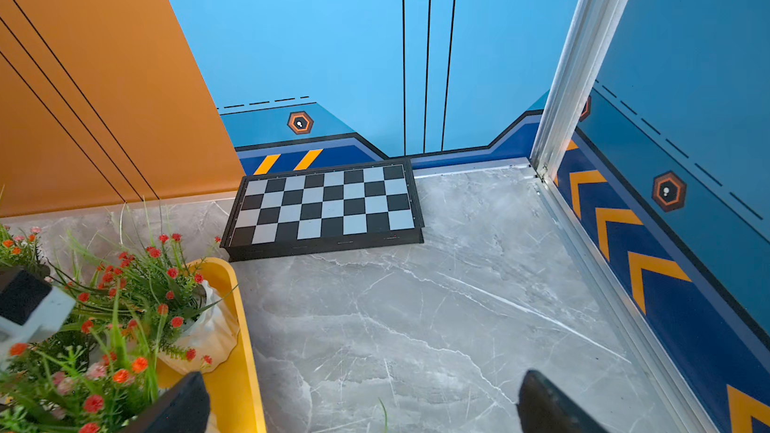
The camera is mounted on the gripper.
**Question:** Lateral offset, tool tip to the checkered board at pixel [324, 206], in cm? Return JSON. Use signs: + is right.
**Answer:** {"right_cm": -6.7}

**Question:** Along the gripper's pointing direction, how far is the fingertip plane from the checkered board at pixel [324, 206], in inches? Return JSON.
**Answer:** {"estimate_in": 16.0}

